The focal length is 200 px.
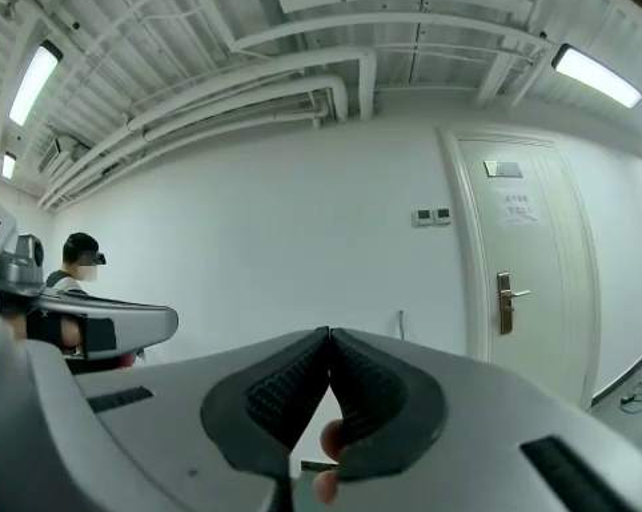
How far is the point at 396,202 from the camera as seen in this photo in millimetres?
1147

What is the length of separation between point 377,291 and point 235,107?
58.14 inches

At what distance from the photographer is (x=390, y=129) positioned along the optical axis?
1208 mm

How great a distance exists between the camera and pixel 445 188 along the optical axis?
110.3 centimetres

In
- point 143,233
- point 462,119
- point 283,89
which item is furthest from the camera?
point 143,233

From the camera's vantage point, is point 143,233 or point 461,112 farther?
point 143,233

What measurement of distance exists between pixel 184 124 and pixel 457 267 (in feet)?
6.886

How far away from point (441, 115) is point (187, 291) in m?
2.314

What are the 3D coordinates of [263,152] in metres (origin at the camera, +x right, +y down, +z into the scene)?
(-0.440, -0.760, 1.340)

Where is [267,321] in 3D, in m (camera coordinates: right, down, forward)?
(-0.324, 0.398, 1.195)

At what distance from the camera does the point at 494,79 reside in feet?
2.739

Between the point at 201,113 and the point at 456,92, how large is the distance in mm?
2046

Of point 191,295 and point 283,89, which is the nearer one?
point 283,89

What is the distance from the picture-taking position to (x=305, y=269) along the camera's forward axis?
3.902 ft

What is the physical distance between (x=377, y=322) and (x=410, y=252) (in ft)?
1.449

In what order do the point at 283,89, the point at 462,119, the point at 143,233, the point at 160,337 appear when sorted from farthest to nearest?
the point at 143,233 → the point at 462,119 → the point at 283,89 → the point at 160,337

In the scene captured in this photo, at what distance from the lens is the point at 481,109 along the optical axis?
1105 millimetres

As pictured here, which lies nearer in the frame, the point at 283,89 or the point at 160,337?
the point at 160,337

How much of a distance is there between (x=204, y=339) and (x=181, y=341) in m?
0.219

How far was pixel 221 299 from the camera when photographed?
1.258 metres

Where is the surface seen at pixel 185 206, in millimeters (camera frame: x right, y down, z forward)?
(-1076, -360, 1399)

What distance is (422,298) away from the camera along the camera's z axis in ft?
3.484

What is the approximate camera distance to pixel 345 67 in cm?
106.7
